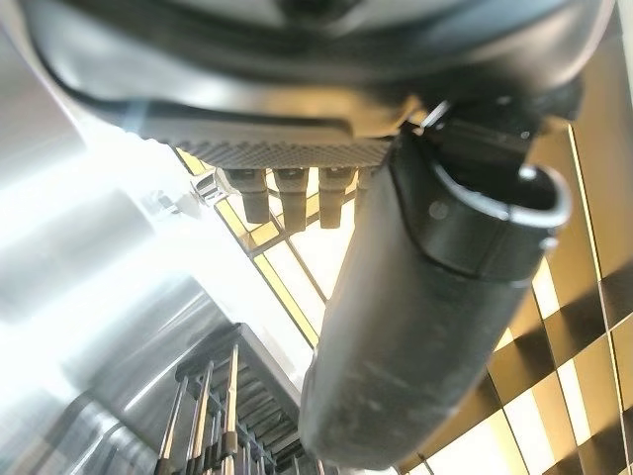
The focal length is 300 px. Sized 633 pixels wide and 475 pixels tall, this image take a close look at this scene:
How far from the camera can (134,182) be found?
12.01 inches

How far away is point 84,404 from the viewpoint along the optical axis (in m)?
0.339

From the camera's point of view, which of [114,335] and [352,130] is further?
[114,335]

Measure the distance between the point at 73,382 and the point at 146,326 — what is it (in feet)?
0.331

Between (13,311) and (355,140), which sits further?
(13,311)

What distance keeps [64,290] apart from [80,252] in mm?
47

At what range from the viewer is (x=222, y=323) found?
1.193 feet

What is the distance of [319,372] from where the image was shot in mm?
86

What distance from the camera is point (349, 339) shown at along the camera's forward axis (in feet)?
0.237

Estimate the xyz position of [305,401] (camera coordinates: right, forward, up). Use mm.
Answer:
(-8, 99, -49)

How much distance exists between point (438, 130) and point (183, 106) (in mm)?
48

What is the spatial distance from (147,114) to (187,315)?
0.337 meters

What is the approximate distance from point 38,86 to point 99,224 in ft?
0.424

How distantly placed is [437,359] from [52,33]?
0.287ft

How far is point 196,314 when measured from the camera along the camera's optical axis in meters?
0.355

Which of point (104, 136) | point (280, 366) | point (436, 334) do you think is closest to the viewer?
point (436, 334)

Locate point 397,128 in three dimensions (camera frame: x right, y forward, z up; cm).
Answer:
(1.3, 6.0, 2.5)

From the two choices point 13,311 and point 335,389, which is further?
point 13,311

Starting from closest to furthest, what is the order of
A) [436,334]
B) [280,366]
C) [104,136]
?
[436,334]
[104,136]
[280,366]

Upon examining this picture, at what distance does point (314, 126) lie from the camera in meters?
0.062

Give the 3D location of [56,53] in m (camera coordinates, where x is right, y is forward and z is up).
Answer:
(-0.044, 0.047, 0.032)

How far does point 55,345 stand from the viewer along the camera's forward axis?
1.086ft

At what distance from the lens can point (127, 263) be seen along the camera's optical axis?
0.324 m
